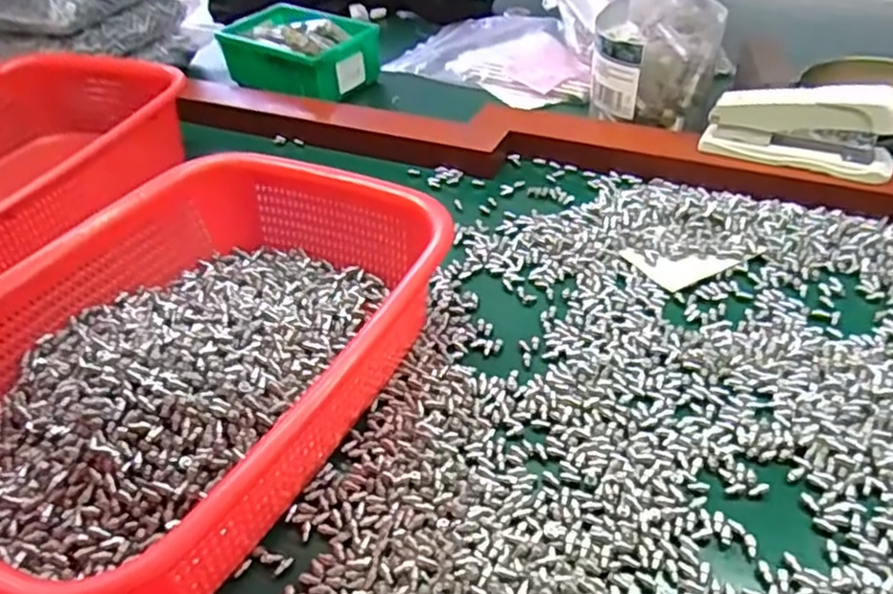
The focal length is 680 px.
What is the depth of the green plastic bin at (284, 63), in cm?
70.2
